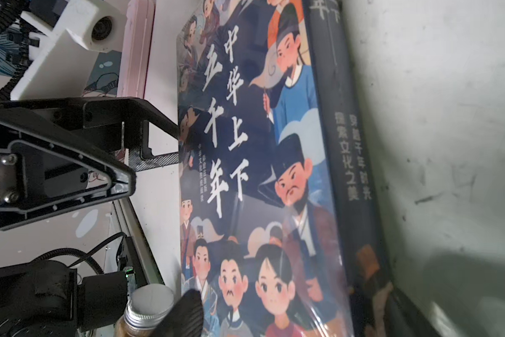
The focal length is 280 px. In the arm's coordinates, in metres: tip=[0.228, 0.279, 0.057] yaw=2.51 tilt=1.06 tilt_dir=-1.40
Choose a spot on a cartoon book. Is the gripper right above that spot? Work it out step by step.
Cartoon book: pixel (285, 258)
Going straight down, the gripper lands at: (326, 292)
Gap right in the image ≈ -0.025 m
Gap up in the image ≈ 0.008 m
Image right, in the arm's axes = (cos(yaw), sin(yaw)) = (cos(2.51), sin(2.51)) = (-0.807, 0.590)
Image up, in the arm's axes = (-sin(yaw), cos(yaw)) = (-0.590, -0.807)
Move = gap right * image right + gap up * image up = -0.025 * (-0.807, 0.590) + 0.008 * (-0.590, -0.807) = (0.015, -0.021) m
Goal = tip + move = (0.228, 0.279) + (0.015, -0.021) = (0.243, 0.258) m
Distance to move = sqrt(0.015^2 + (-0.021)^2) = 0.026 m
Lined up (within 0.02 m)? 0.026 >= 0.02, so no
